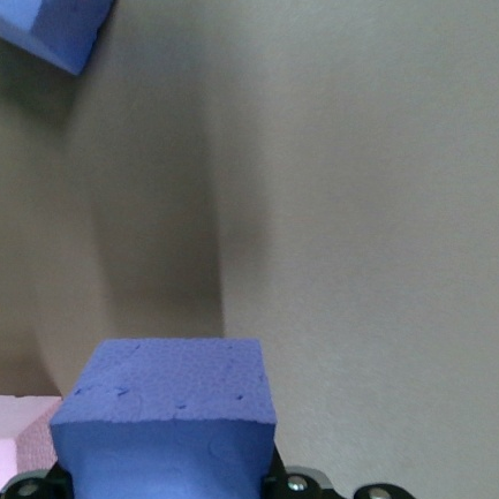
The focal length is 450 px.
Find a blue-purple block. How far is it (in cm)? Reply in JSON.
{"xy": [164, 425], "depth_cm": 11.5}
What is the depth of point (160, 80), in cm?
24.8
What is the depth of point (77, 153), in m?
0.257
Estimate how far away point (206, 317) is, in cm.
25.8
